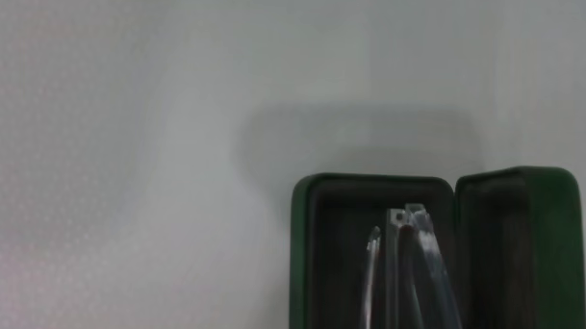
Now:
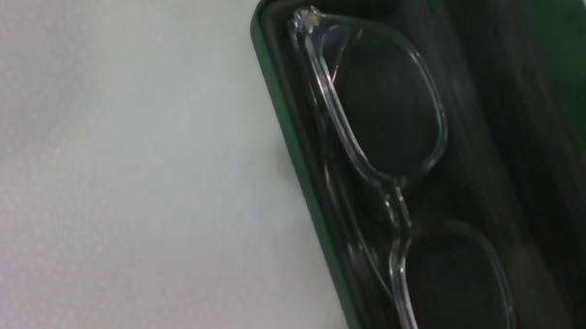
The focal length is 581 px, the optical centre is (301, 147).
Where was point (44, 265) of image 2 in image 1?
out of view
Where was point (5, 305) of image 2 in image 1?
out of view
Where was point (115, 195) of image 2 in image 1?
[126, 311]
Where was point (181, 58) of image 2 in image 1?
[226, 197]
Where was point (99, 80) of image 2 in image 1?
[148, 198]
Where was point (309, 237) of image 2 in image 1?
out of view
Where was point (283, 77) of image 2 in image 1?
[309, 249]
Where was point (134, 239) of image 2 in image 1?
out of view
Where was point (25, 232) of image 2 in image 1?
[36, 324]
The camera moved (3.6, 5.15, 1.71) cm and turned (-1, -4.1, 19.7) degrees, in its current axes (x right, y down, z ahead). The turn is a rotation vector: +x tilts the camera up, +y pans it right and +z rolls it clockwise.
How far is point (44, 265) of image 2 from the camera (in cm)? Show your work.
Same point in image 1: out of view, so can't triangulate
Estimated depth: about 18.0 cm
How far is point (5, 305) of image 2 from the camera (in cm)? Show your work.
Same point in image 1: out of view, so can't triangulate
Estimated depth: about 17.6 cm
